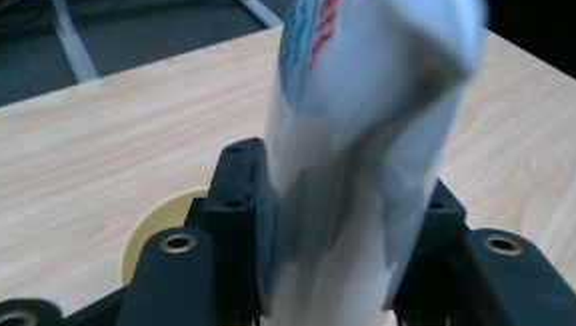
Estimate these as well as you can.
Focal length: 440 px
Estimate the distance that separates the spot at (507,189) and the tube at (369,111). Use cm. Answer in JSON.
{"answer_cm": 38}
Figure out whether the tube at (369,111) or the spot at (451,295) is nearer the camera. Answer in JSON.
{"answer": "tube at (369,111)"}
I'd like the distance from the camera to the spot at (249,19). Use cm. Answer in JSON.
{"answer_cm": 180}
